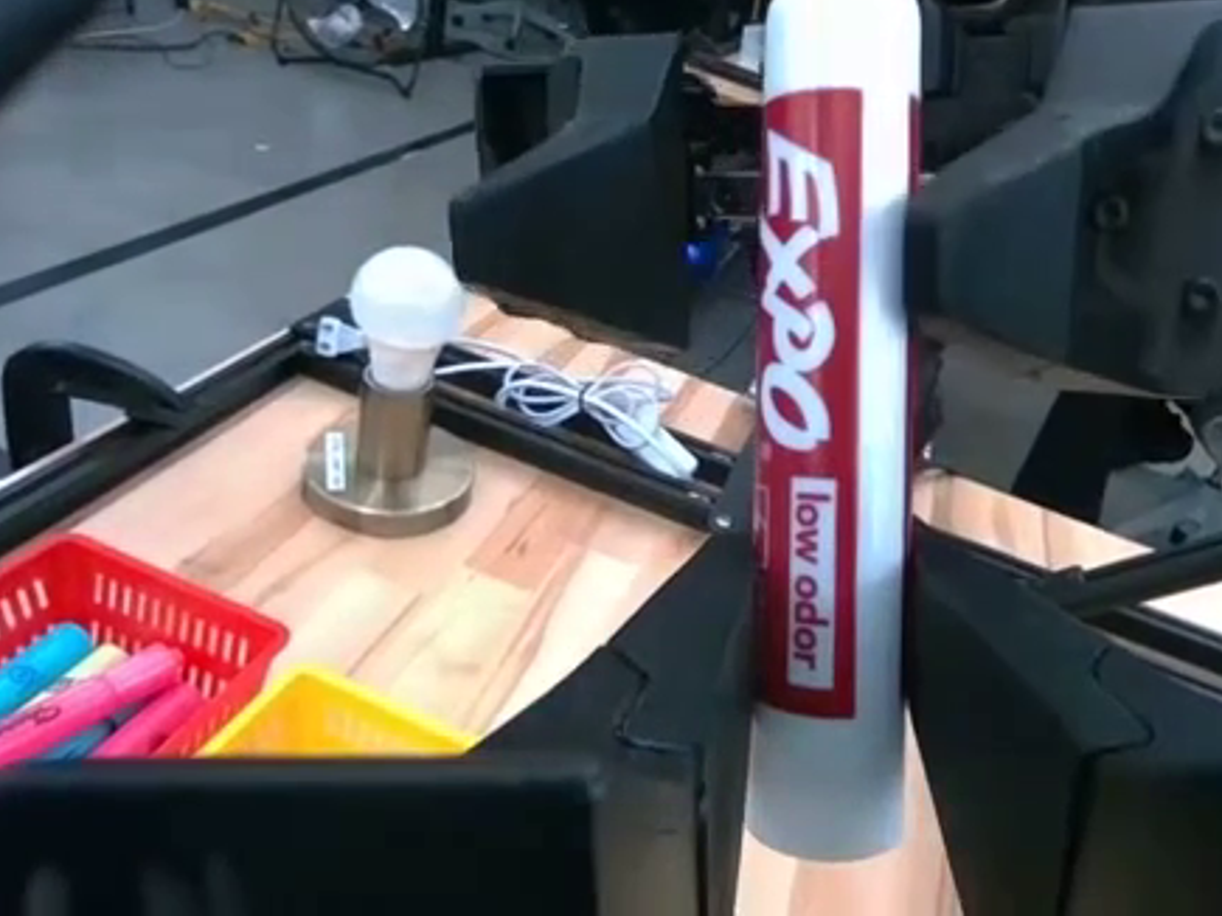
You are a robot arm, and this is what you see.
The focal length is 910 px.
Q: Which direction of camera yaw, left or right, would take the white bulb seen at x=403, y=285 farther from the middle of the image?
1: right
2: left
A: 1: right
Q: If we cropped this photo down to only its right half, would the white bulb still be in it?
1: yes
2: no
A: 2: no
